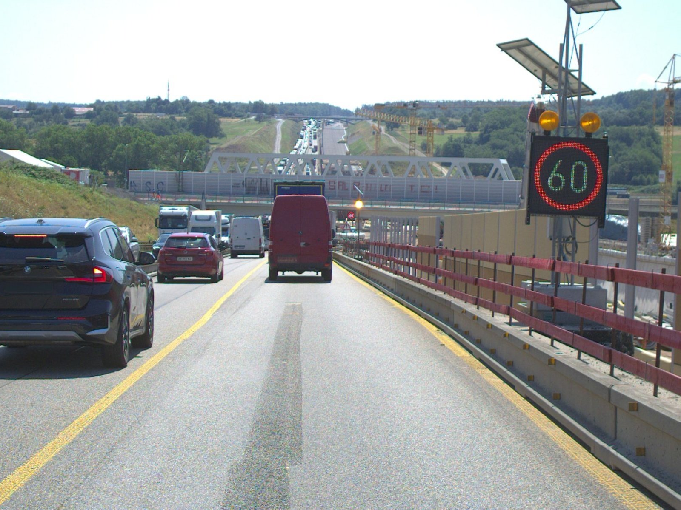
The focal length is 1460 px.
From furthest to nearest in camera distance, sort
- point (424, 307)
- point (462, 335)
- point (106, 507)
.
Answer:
point (424, 307)
point (462, 335)
point (106, 507)

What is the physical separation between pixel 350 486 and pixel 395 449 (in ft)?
4.57

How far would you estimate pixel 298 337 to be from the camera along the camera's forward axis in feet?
67.1

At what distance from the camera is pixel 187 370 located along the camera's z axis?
51.1ft

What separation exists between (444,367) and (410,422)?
4.57 meters

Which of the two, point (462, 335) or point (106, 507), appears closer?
point (106, 507)

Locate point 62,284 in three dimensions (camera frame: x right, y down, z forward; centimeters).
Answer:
(-277, 30, 1449)

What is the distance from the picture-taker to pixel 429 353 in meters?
18.1

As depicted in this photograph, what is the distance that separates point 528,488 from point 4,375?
7571mm

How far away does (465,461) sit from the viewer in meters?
9.71

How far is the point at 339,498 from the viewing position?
8261 mm

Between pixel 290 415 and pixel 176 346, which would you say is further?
pixel 176 346

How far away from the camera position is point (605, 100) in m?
25.7

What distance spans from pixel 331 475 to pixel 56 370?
280 inches

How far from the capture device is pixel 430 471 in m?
9.21

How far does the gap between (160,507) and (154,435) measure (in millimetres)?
2721

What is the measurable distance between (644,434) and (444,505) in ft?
5.11

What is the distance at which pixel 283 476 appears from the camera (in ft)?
29.1

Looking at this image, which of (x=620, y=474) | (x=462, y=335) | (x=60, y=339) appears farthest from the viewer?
(x=462, y=335)

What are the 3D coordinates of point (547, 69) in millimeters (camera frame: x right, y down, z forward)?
(3846, -3438, 27150)

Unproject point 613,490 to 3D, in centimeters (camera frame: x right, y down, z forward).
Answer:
(163, 139, 871)

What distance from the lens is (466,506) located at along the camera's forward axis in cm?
811

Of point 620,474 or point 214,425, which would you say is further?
point 214,425
